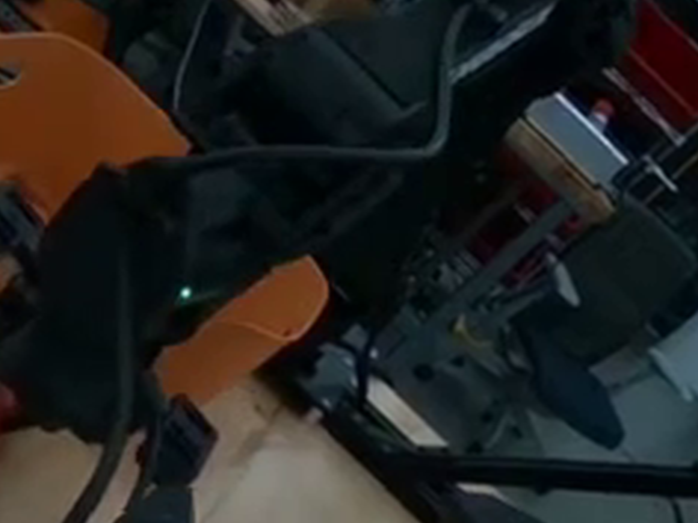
- Compare the depth of the surface at (530, 379) and the surface at (60, 158). Which is farther?
a. the surface at (60, 158)
b. the surface at (530, 379)
- b.
- Is the surface at (235, 456) more than 1 m from where the picture was taken?
a. Yes
b. No
- b.
- how far is the surface at (590, 54) from the surface at (498, 415) in real life
a. 1.0 m
b. 2.2 m
c. 1.5 m
d. 3.2 m
- d.
- Which object has the greater depth, the surface at (590, 54) or the surface at (607, 243)?
a. the surface at (607, 243)
b. the surface at (590, 54)
- a.
